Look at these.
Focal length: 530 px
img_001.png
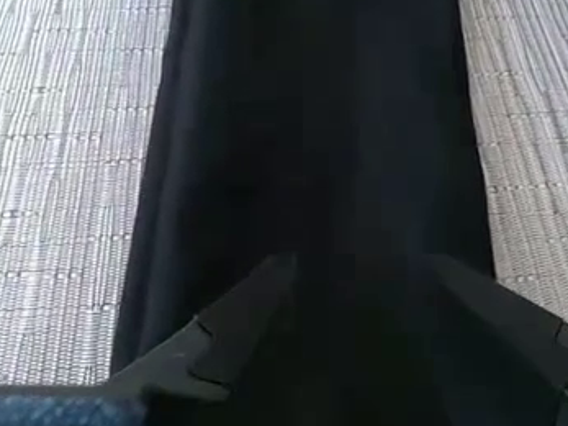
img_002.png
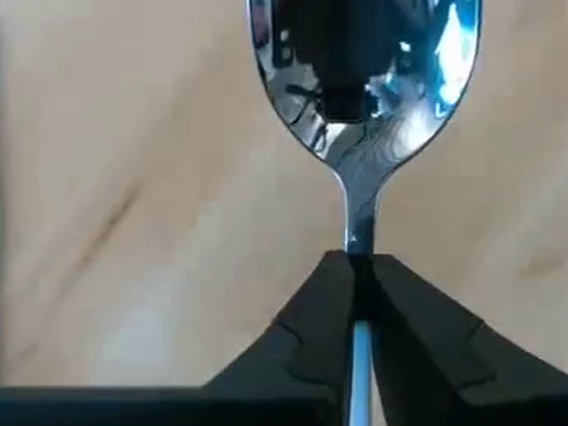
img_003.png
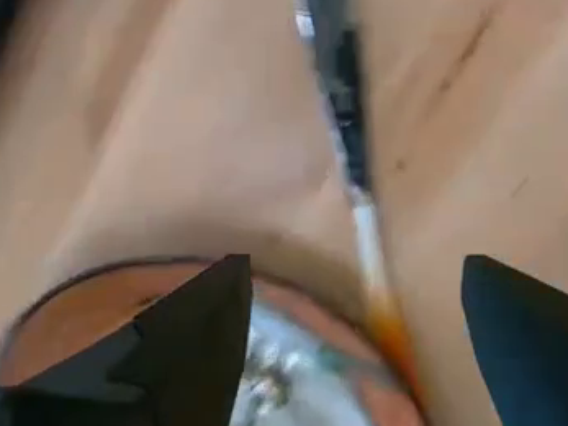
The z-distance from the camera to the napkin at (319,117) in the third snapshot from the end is 7.9 inches.
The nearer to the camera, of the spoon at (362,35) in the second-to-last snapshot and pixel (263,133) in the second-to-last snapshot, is the spoon at (362,35) in the second-to-last snapshot.
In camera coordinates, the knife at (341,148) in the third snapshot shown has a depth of 8.1 inches.
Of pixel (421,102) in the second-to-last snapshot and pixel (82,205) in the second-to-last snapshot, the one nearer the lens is pixel (421,102) in the second-to-last snapshot.
